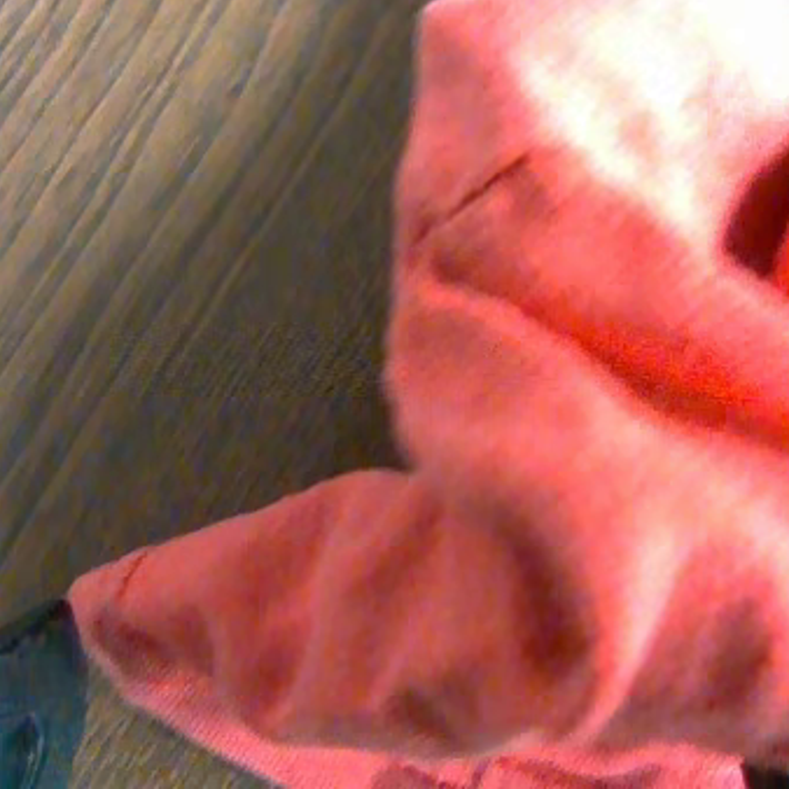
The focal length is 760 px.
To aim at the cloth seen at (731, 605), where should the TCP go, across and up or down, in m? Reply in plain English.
Approximately 0.025 metres right and 0.032 metres up.
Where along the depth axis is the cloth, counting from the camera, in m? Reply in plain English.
Close to 0.056 metres.
